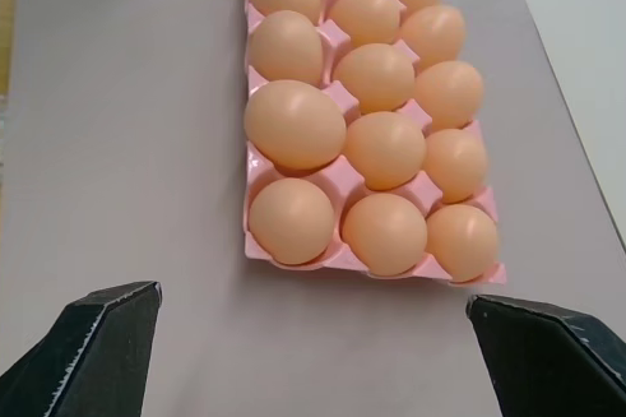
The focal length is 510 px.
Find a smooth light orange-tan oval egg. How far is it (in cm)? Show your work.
Position in the image: (463, 236)
Endpoints: (438, 210), (489, 269)
Size in pixels = sqrt((489 - 438)^2 + (269 - 210)^2) = 78 px
True size: about 3.8 cm
Depth = focal length * true size / size in pixels = 510 * 3.8 / 78 = 24.8 cm
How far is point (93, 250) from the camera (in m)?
0.22
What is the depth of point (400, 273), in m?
0.23
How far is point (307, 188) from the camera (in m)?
0.22
